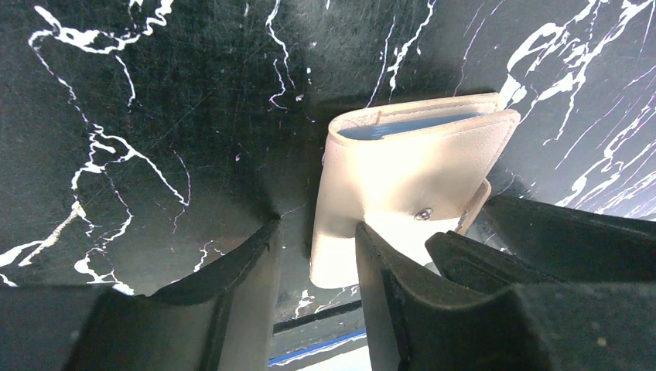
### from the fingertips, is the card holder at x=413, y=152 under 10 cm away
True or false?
true

